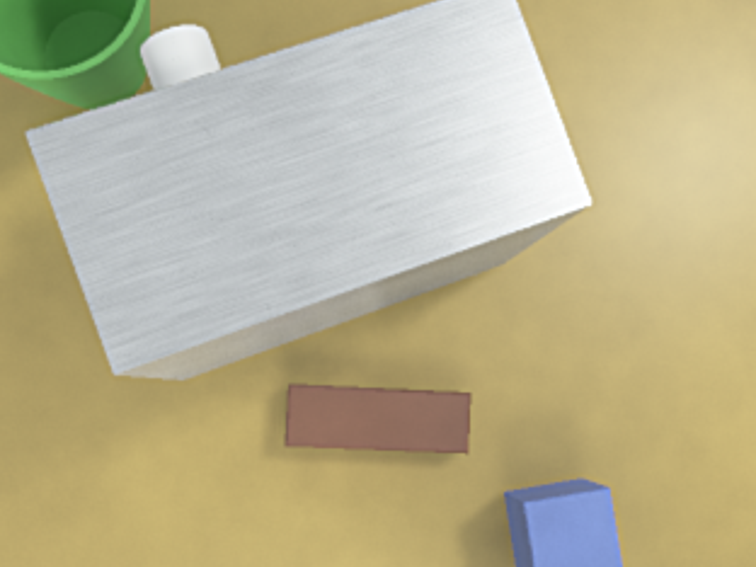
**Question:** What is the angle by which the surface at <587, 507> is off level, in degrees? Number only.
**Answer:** 1

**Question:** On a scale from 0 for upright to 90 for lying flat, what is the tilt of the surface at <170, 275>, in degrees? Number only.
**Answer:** 90

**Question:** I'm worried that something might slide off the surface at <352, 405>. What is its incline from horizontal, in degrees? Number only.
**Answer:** 0

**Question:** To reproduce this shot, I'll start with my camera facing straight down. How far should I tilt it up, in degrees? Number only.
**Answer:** 9

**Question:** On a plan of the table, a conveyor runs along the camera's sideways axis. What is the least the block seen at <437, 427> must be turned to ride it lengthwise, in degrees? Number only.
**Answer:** 3

